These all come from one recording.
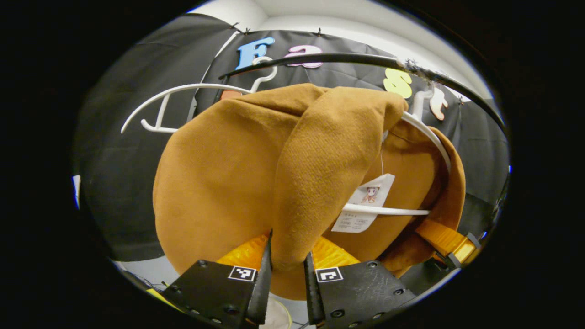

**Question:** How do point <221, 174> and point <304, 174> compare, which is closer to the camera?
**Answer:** point <304, 174>

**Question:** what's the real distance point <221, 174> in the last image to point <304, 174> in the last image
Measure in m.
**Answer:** around 0.068 m

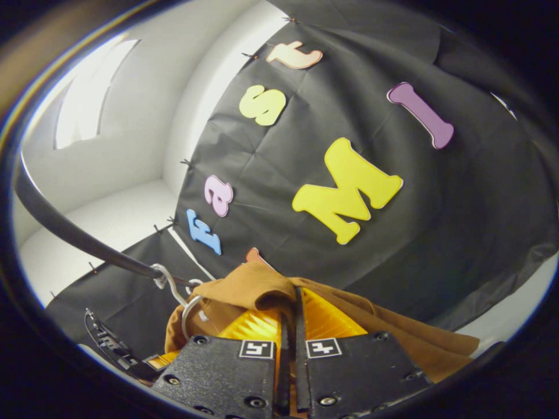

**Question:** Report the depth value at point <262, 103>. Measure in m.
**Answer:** around 0.683 m

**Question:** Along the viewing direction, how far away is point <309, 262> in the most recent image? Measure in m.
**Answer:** around 0.757 m

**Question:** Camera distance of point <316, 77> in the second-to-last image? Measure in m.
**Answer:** around 0.559 m

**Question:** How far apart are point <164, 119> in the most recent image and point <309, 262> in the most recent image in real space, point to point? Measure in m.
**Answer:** around 2.089 m

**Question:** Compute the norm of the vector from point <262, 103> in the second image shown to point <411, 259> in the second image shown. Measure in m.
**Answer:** around 0.931 m

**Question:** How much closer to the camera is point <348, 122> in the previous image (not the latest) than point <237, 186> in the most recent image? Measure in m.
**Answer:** 0.798 m

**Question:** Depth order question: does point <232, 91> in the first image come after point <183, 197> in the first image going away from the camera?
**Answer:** yes

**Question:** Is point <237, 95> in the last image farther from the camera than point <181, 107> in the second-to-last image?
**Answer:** yes

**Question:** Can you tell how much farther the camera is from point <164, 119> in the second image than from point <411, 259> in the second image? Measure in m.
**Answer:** around 0.969 m

